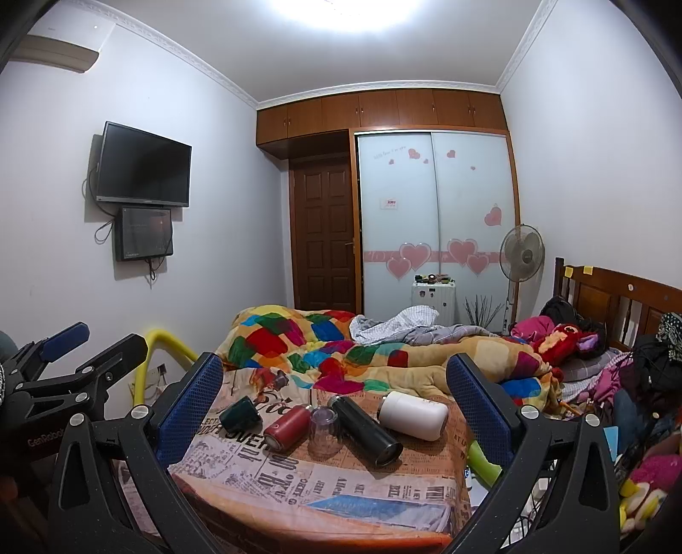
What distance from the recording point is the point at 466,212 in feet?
6.826

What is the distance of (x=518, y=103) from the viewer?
1429 mm

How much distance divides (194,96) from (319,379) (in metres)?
2.135

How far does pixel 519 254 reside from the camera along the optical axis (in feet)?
5.061

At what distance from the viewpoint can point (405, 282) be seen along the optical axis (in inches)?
92.02

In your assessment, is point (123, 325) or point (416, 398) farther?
point (123, 325)

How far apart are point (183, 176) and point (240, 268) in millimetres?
1056

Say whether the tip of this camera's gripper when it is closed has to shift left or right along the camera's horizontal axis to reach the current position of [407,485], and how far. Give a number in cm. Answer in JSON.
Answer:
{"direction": "right", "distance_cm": 13.1}

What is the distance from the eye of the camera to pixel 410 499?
12.45 inches

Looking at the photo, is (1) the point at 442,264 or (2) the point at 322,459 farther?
(1) the point at 442,264

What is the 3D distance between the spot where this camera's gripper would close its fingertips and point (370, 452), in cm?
39.4

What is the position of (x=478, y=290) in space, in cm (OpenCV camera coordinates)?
(132.5, 7.9, 213.5)

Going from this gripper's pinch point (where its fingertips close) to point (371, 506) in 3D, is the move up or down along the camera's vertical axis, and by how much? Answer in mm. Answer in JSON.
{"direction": "down", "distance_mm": 333}

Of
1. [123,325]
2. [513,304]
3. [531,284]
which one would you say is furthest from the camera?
[513,304]

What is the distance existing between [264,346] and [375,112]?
2275 millimetres

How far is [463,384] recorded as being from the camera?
0.095 meters

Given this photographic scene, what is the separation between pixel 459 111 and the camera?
1902 millimetres

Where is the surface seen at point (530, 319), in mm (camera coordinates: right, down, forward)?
(1169, 220, 1229)

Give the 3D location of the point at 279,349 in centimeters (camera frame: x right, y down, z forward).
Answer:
(-21.6, 27.3, 103.1)

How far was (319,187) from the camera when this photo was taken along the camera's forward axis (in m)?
3.011

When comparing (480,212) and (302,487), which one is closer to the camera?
(302,487)

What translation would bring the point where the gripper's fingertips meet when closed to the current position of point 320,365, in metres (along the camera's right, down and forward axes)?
(-0.050, 0.294, 0.880)

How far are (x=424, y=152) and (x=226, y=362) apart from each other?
226.9cm

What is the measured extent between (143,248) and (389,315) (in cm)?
205.8

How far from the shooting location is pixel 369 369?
3.086 feet

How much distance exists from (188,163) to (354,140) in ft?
4.919

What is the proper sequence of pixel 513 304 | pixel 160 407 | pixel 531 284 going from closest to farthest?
pixel 160 407
pixel 531 284
pixel 513 304
